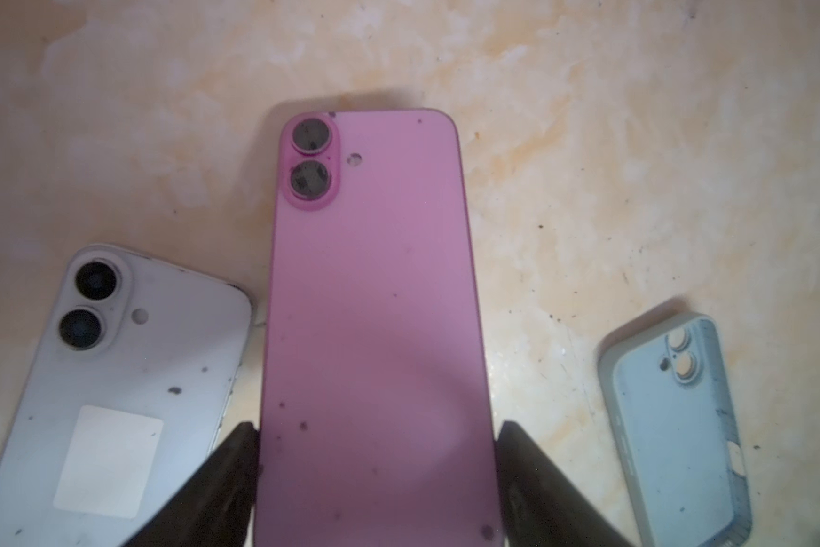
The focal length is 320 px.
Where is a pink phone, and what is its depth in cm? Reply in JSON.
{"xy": [378, 461], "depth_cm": 9.2}
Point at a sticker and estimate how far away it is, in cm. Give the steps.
Position in the image: (106, 469)
Edges: (93, 513), (122, 412)
Apparent size = sqrt((122 - 93)^2 + (513 - 412)^2) = 105 px
Physical size ≈ 4.0 cm
Depth = focal length * physical size / apparent size = 320 * 4.0 / 105 = 12.2 cm
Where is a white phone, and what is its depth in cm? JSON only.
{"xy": [122, 408], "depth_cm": 12.8}
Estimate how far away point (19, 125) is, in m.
0.121
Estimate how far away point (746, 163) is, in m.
0.197
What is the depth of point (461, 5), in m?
0.155
